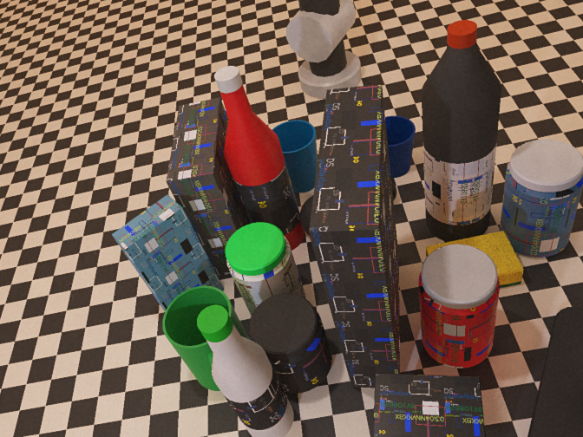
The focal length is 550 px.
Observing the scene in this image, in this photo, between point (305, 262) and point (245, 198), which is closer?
point (245, 198)

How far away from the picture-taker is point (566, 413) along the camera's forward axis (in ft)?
1.967

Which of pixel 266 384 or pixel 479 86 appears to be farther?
pixel 479 86

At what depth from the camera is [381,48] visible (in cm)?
115.1

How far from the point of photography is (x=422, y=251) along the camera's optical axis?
788mm

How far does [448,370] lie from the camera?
666mm

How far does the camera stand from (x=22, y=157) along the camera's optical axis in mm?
1160

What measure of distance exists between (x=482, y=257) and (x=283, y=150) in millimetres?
416

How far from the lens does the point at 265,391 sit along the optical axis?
57.1cm

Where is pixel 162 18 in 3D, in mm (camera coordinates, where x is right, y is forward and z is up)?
(-346, 1461, 537)

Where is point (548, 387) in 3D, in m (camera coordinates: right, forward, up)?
(0.285, 0.621, -0.188)

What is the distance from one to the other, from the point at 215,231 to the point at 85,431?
31.2cm

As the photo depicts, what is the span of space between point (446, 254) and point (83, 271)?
0.593 m

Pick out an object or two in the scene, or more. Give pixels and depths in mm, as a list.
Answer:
- cup [301,158]: 848 mm
- box [357,231]: 450 mm
- jar [541,196]: 657 mm

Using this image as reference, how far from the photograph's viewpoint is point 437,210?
2.474 ft

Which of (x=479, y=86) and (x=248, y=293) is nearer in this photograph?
(x=479, y=86)

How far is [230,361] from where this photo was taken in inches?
20.83

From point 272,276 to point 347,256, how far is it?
20.8cm
